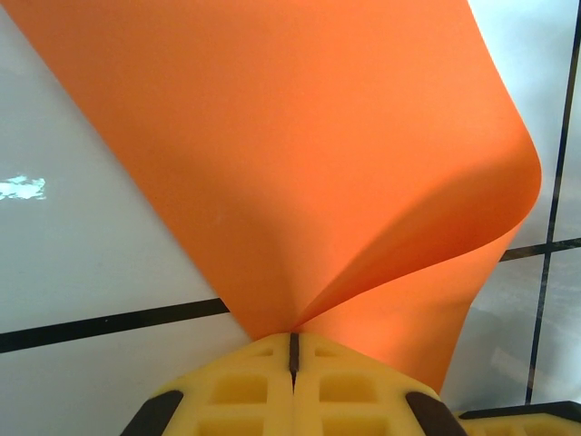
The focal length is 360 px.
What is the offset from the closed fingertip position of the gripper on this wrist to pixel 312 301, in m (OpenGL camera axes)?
(0.005, 0.013, 0.000)

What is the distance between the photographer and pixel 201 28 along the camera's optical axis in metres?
0.073

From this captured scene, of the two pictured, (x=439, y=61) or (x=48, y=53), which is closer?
(x=48, y=53)

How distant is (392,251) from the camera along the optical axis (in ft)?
0.337

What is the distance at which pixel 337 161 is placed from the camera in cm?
9.1

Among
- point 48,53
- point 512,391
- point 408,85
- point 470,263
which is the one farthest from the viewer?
point 512,391

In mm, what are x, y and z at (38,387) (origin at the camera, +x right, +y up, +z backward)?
(-51, -34, -72)

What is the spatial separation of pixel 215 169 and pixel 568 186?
0.135 metres

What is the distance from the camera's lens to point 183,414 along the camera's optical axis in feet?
0.189

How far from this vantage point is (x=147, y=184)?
74 millimetres

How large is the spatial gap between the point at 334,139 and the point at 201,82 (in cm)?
3.4

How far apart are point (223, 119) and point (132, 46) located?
0.071ft

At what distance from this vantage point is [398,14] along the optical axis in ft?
0.299

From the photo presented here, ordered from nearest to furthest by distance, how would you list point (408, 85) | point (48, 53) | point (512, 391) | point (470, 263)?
point (48, 53) < point (408, 85) < point (470, 263) < point (512, 391)

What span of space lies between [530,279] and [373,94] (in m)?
0.098

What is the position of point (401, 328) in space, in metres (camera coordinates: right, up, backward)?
(0.034, -0.033, -0.108)

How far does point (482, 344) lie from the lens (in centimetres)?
13.0

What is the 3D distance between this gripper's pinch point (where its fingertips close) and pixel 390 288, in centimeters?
3.3

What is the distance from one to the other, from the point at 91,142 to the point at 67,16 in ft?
0.072

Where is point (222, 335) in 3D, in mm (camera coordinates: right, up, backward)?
(-16, -28, -87)

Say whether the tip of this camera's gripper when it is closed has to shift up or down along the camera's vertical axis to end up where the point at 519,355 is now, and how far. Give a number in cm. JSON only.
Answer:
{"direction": "down", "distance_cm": 1.9}

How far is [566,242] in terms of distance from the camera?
0.462 ft

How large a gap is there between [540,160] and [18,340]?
159 millimetres

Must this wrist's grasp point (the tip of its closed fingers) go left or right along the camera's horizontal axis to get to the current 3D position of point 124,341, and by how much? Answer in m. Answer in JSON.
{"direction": "left", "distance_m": 0.037}

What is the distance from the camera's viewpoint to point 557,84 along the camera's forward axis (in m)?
0.123

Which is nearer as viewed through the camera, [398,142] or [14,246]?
[14,246]

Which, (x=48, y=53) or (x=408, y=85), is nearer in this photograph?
(x=48, y=53)
